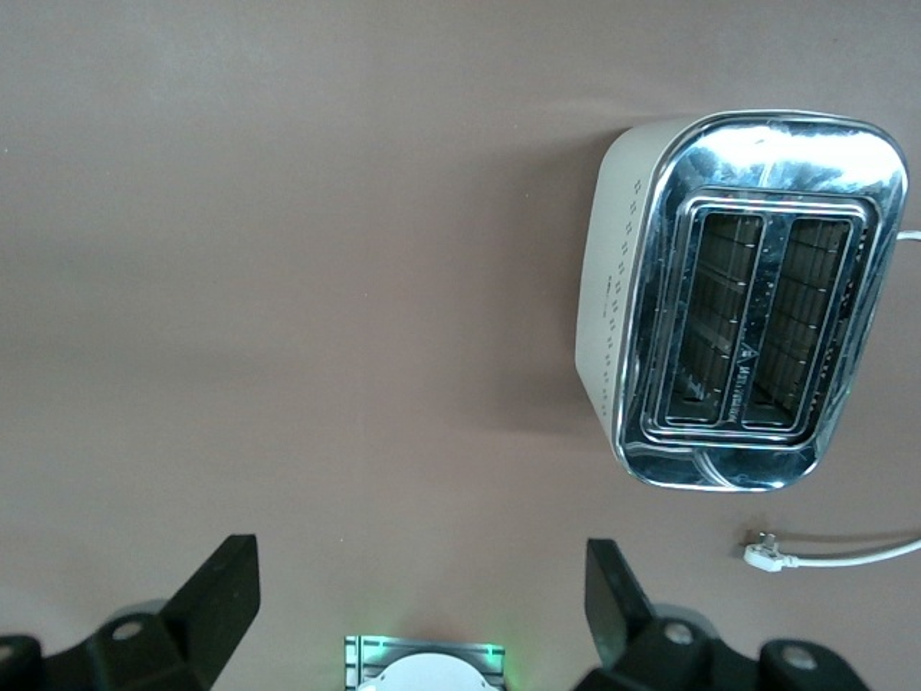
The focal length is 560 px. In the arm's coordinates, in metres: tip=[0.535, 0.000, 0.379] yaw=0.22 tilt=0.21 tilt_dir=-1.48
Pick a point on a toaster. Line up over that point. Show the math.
Toaster: at (743, 229)
Spot straight below the gripper: (458, 284)
Offset right in the image ≈ 0.180 m
Offset up in the image ≈ 0.067 m
Image right, in the arm's axes = (cos(yaw), sin(yaw)) = (cos(0.22), sin(0.22)) = (0.976, 0.218)
Image up, in the arm's axes = (-sin(yaw), cos(yaw)) = (-0.218, 0.976)
Move = offset right × image right + offset up × image up = 0.180 × (0.976, 0.218) + 0.067 × (-0.218, 0.976) = (0.161, 0.105) m
Target = tip + move = (0.535, 0.000) + (0.161, 0.105) = (0.696, 0.105) m
Distance to move = √(0.161² + 0.105²) = 0.192 m
Lined up before the move (within 0.02 m)? 0.192 ≥ 0.02, so no
